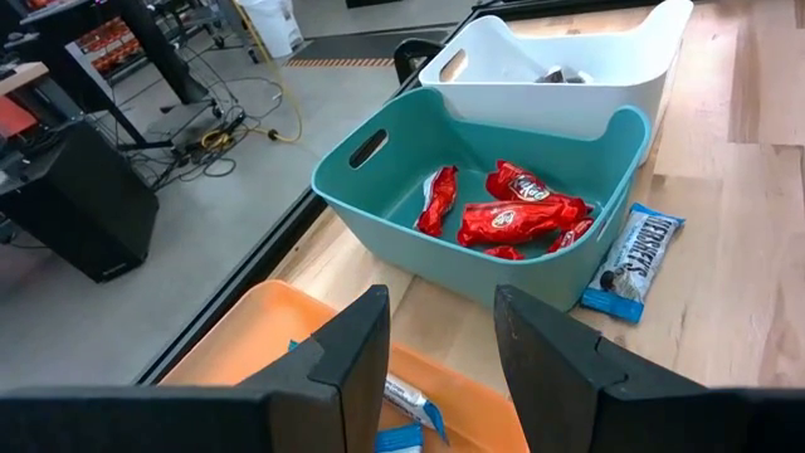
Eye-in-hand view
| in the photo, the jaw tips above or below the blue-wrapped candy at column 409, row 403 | Above. |
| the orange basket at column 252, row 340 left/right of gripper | Left. |
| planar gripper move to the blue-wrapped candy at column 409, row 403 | 9 mm left, 102 mm down. |
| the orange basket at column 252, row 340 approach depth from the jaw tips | 121 mm. |
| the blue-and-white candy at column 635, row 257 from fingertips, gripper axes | 131 mm right, 45 mm down, 133 mm forward. |
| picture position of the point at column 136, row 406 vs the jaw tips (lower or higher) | Lower. |
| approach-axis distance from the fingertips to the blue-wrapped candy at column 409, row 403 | 72 mm. |
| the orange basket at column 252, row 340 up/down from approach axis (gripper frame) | 98 mm down. |
